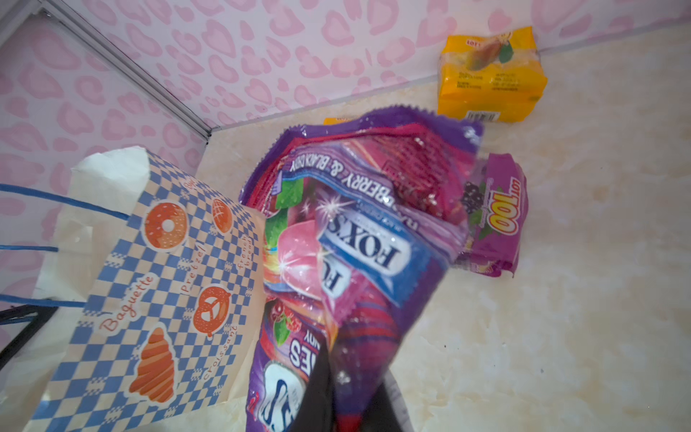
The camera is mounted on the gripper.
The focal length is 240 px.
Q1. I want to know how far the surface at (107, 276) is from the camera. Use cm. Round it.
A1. About 21 cm.

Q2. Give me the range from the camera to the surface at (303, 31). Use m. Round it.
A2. The depth is 0.48 m.

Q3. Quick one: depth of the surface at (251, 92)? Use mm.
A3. The camera is 641 mm from the surface at (251, 92).

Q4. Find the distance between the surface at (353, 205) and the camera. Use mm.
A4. The surface at (353, 205) sits about 79 mm away.

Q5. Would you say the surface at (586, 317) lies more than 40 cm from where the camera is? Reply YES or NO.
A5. NO

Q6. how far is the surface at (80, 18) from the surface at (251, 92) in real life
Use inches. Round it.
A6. Close to 14 in.

